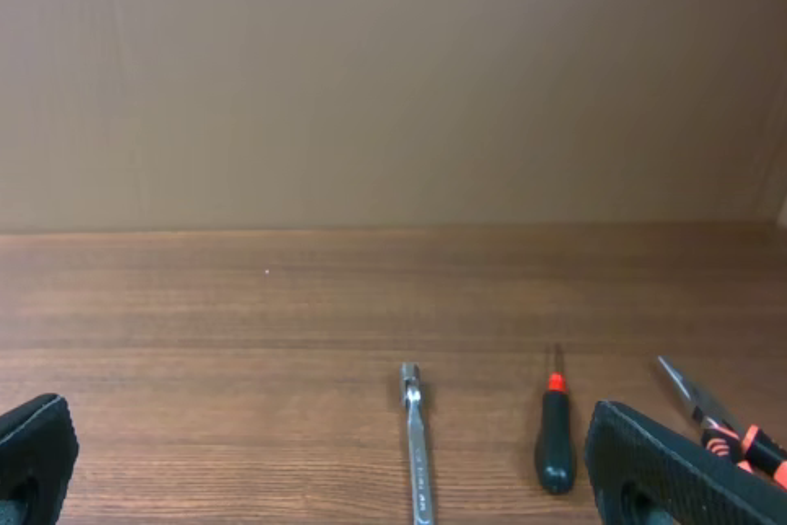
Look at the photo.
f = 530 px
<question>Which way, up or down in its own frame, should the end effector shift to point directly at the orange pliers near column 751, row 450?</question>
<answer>It's down.</answer>
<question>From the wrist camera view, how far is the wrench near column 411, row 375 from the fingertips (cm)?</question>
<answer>approx 29 centimeters</answer>
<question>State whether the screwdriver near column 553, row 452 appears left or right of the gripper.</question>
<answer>Should be right.</answer>
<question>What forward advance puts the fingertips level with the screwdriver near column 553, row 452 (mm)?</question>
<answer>153 millimeters or so.</answer>
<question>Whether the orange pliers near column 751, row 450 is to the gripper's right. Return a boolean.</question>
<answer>True</answer>
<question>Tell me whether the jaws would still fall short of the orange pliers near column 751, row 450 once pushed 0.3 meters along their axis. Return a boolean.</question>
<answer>False</answer>
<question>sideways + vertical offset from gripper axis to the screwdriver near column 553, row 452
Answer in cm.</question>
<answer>Go 13 centimeters to the right and 17 centimeters down.</answer>
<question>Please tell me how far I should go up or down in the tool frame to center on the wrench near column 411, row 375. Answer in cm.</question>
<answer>In the gripper frame, the vertical correction needed to align with the wrench near column 411, row 375 is 18 centimeters down.</answer>
